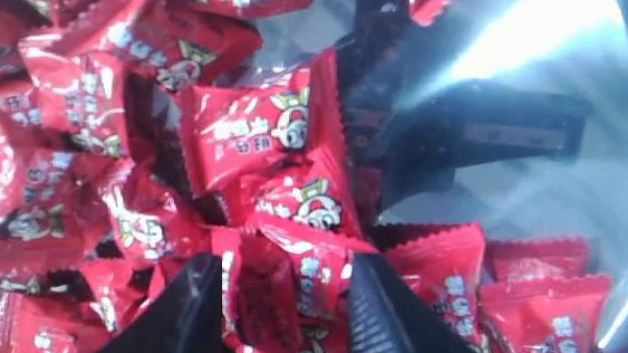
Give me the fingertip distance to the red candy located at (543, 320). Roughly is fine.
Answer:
7 cm
